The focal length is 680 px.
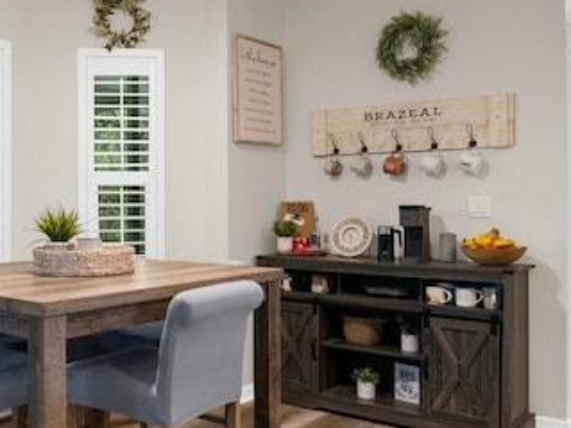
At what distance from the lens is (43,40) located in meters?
3.83

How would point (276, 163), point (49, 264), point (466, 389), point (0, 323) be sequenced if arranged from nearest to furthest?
1. point (0, 323)
2. point (49, 264)
3. point (466, 389)
4. point (276, 163)

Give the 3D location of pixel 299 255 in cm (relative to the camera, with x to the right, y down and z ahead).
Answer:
(8, 25, 421)

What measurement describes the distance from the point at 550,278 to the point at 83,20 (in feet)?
9.69

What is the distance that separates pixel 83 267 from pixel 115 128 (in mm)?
1654

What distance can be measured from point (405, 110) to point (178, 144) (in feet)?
4.52

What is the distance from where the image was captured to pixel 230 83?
410 centimetres

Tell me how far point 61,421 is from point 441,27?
122 inches

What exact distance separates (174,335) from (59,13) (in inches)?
98.8

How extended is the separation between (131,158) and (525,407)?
2559mm

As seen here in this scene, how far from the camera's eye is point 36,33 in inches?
150

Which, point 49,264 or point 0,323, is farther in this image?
point 49,264

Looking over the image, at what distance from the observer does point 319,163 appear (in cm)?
451

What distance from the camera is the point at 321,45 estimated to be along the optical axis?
448cm

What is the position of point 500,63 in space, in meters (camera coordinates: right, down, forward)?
(1.16, -0.83, 3.90)

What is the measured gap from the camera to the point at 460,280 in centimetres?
364

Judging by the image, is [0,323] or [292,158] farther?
[292,158]

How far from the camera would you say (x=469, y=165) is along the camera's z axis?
3.93 metres

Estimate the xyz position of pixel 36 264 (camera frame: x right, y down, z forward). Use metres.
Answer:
(-0.99, 0.20, 2.63)

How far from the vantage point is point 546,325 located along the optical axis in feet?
12.4

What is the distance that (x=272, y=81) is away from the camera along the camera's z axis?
14.7 ft

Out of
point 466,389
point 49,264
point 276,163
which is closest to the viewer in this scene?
point 49,264
